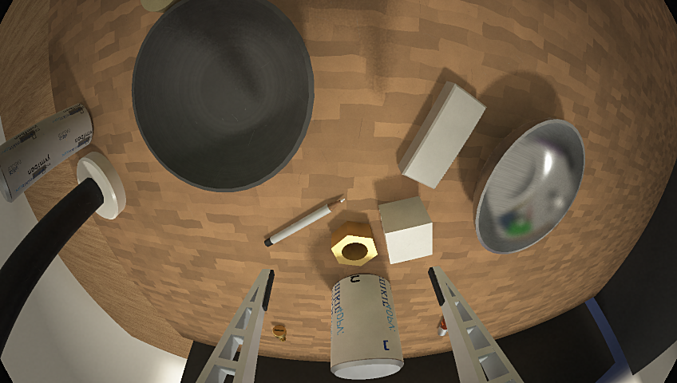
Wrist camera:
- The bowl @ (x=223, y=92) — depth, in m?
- 0.151 meters
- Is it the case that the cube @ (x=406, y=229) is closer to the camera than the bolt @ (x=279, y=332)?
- yes
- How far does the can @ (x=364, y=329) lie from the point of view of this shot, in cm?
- 19.6 centimeters
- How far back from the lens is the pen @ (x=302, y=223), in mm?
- 211 millimeters
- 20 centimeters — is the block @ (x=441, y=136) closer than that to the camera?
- yes
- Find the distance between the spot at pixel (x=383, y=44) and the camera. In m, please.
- 0.139 meters
